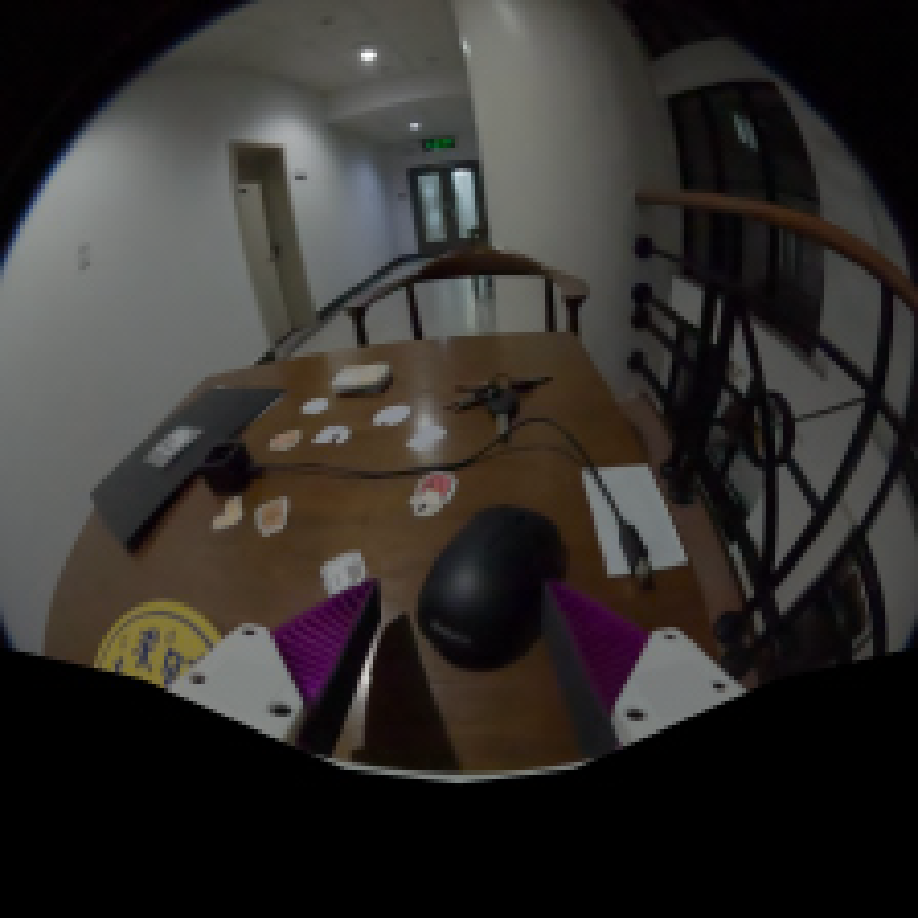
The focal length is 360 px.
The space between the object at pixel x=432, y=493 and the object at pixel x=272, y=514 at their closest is 0.107 metres.
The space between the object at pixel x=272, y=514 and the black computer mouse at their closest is 0.149 metres.
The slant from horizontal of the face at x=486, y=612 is 39°.
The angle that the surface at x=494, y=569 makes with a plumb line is 71°.
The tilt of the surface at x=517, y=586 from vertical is 46°.
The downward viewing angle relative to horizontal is 39°.
